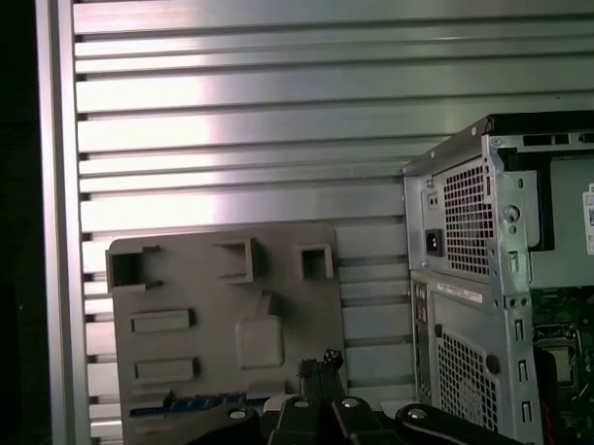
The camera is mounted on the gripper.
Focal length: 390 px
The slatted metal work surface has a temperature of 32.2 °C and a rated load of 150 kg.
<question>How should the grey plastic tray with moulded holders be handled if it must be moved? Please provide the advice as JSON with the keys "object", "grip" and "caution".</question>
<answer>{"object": "grey plastic tray", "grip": "hold it firmly by its outer edges", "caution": "keep it level so that nothing resting on it slides off"}</answer>
<question>Determine the additional camera distance of the point at (14, 242) over the point at (159, 188). Measure in m.</question>
<answer>0.802 m</answer>
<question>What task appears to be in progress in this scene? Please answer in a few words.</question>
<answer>Desktop computer assembly or disassembly</answer>
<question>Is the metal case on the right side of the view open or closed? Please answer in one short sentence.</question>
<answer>The metal case is open, leaving its interior exposed.</answer>
<question>is the point at (17, 311) more distant from the lens than the grey plastic tray seen at (218, 309)
Answer yes or no.</question>
<answer>yes</answer>
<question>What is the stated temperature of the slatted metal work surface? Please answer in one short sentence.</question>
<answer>The stated temperature of the work surface is 32.2 °C.</answer>
<question>Range to the point at (43, 369)? Measure in m.</question>
<answer>1.169 m</answer>
